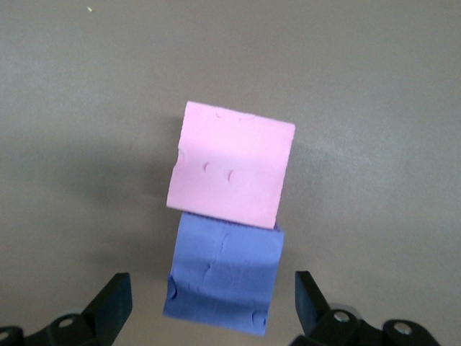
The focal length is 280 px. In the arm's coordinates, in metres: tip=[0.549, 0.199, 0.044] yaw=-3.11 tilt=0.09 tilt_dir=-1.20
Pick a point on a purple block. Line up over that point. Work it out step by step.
Purple block: at (221, 272)
Where the gripper would land: (213, 275)
Error right in the picture ≈ 0.005 m
Error up in the picture ≈ 0.004 m
Picture right, in the arm's axes = (cos(yaw), sin(yaw)) = (cos(-3.11), sin(-3.11)) = (-1.000, -0.032)
Picture up, in the arm's axes = (-sin(yaw), cos(yaw)) = (0.032, -1.000)
Move = error right × picture right + error up × picture up = 0.005 × (-1.000, -0.032) + 0.004 × (0.032, -1.000) = (-0.005, -0.004) m
Target = tip + move = (0.549, 0.199) + (-0.005, -0.004) = (0.544, 0.195) m
Length of the move = √((-0.005)² + (-0.004)²) = 0.006 m
Lined up before the move (within 0.02 m)? 0.006 < 0.02, so yes
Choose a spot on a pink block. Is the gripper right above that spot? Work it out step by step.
Pink block: at (230, 163)
Where the gripper would land: (213, 275)
Error right in the picture ≈ 0.012 m
Error up in the picture ≈ 0.065 m
Picture right, in the arm's axes = (cos(yaw), sin(yaw)) = (cos(-3.11), sin(-3.11)) = (-1.000, -0.032)
Picture up, in the arm's axes = (-sin(yaw), cos(yaw)) = (0.032, -1.000)
Move = error right × picture right + error up × picture up = 0.012 × (-1.000, -0.032) + 0.065 × (0.032, -1.000) = (-0.010, -0.065) m
Target = tip + move = (0.549, 0.199) + (-0.010, -0.065) = (0.539, 0.134) m
Length of the move = √((-0.010)² + (-0.065)²) = 0.066 m
Lined up (within 0.02 m)? 0.066 ≥ 0.02, so no
